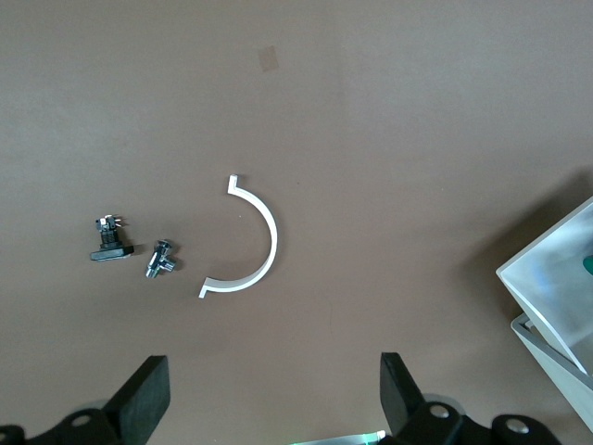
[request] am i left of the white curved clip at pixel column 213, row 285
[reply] No
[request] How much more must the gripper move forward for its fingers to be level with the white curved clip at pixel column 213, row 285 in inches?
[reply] 15 in
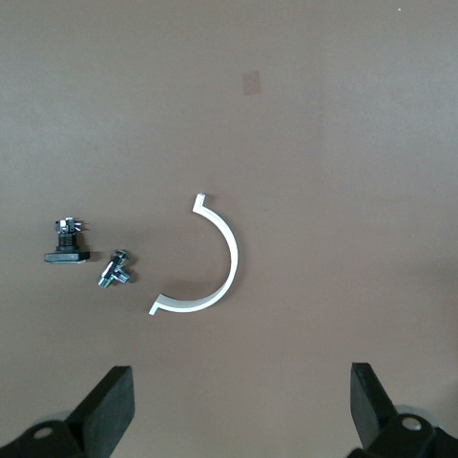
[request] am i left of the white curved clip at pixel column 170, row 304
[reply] No
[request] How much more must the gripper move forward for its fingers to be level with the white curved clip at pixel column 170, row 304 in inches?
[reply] 15 in
